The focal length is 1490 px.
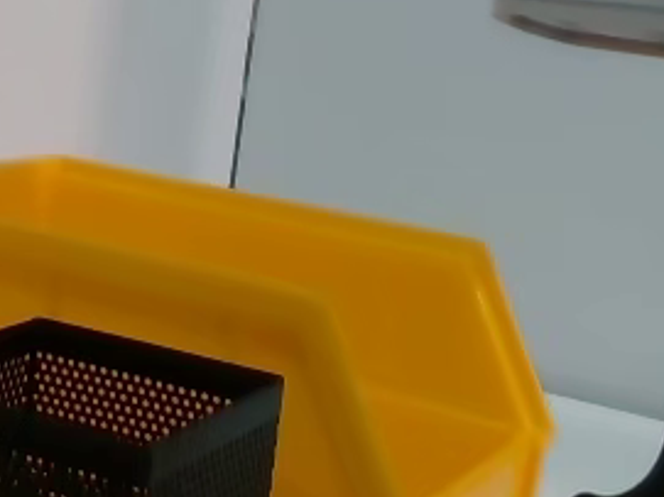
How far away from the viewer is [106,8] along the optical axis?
0.717m

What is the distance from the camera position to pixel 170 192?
555mm

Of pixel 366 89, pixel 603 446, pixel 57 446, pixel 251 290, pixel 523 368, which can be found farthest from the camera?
pixel 366 89

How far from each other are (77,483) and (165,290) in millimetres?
123

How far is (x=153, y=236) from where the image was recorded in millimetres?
556

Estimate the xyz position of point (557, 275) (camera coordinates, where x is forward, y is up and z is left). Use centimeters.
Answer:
(80.3, -1.4, -11.7)

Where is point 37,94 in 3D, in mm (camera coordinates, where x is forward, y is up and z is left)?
(682, 72, 136)

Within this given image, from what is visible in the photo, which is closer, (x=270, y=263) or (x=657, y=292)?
(x=270, y=263)

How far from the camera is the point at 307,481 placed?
0.405 metres

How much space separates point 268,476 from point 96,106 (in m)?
0.411

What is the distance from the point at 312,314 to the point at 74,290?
79 millimetres

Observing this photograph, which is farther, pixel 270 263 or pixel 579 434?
pixel 579 434

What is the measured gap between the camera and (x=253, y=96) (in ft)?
2.776

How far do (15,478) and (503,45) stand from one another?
0.538m

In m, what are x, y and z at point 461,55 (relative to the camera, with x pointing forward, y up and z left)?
(0.803, 0.103, -0.068)

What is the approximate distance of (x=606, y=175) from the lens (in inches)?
31.04

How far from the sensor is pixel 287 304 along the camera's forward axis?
39.7 cm

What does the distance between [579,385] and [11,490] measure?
1.770 ft

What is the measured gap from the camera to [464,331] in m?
0.514

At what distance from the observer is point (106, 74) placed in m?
0.729

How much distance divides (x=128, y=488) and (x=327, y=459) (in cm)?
11.5

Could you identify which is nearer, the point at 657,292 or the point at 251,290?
the point at 251,290

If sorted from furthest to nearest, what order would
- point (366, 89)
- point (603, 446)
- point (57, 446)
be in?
point (366, 89), point (603, 446), point (57, 446)
